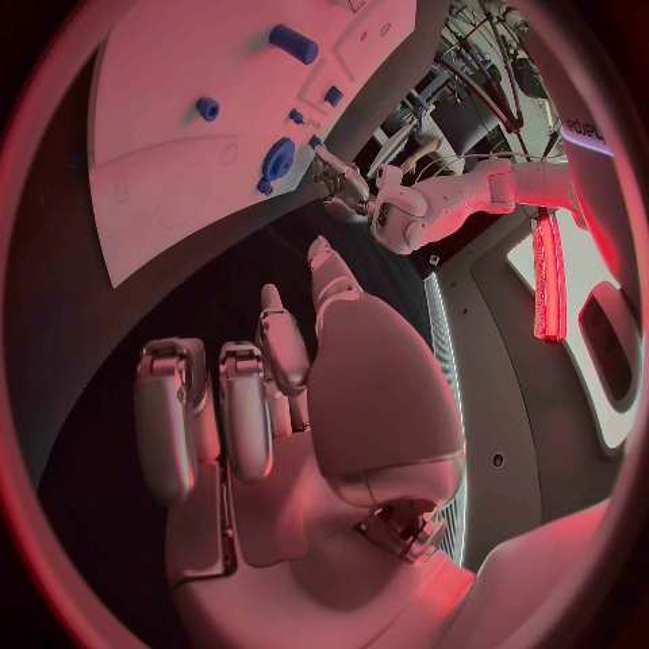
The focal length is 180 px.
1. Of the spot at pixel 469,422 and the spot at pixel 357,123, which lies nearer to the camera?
I'd say the spot at pixel 357,123.
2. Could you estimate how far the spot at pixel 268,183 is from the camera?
It's 25.1 centimeters away.
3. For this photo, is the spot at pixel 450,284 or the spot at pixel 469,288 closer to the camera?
the spot at pixel 469,288
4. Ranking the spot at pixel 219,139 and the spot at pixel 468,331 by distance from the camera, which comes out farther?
the spot at pixel 468,331
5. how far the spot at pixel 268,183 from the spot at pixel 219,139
That's roughly 13.0 centimeters.
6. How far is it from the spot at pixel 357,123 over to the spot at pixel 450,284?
Around 236.1 centimeters.
